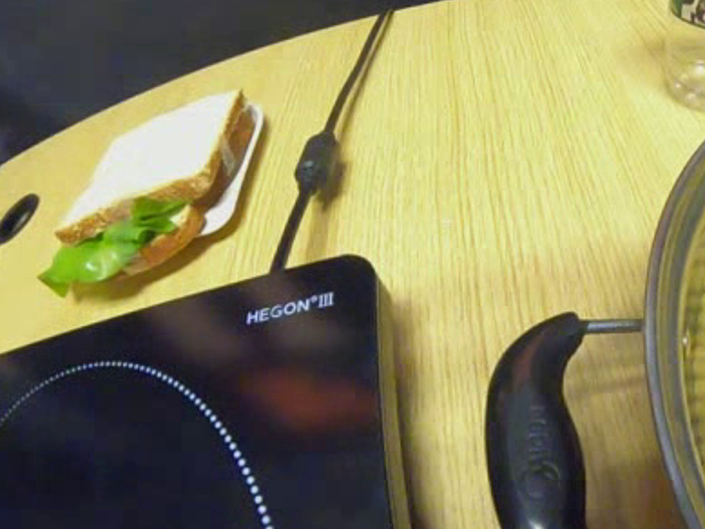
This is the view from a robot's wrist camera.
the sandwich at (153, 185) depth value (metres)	0.339
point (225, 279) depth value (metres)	0.324
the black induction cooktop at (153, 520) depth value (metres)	0.181
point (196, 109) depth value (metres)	0.411
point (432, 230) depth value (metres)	0.288
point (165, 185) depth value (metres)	0.337
